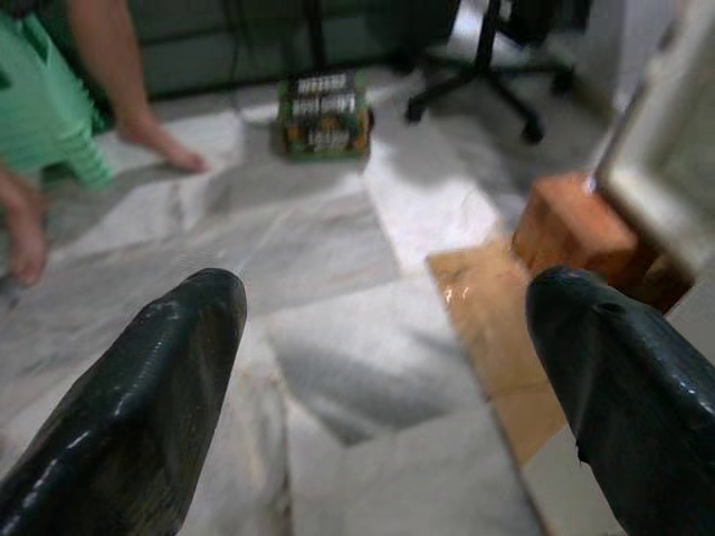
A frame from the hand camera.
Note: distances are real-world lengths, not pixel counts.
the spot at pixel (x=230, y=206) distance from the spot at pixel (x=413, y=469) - 77.5 centimetres
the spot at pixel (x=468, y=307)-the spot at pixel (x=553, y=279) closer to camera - the spot at pixel (x=553, y=279)
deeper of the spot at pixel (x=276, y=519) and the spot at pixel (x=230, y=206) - the spot at pixel (x=230, y=206)
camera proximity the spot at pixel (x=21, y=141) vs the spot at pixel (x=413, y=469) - the spot at pixel (x=413, y=469)
